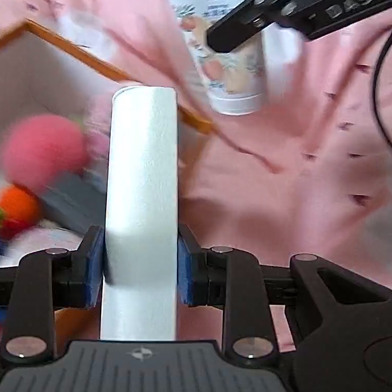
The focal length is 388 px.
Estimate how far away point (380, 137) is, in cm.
28.4
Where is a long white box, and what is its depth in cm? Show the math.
Pixel: (140, 190)
Opposite edges: (105, 212), (178, 214)
Size in pixels = √((178 − 105)² + (214 − 212)²) = 73 px
True size ≈ 2.6 cm
Distance from the camera = focal length × true size ÷ size in pixels = 388 × 2.6 ÷ 73 = 13.8 cm
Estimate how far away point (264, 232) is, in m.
0.336
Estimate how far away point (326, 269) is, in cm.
8.7
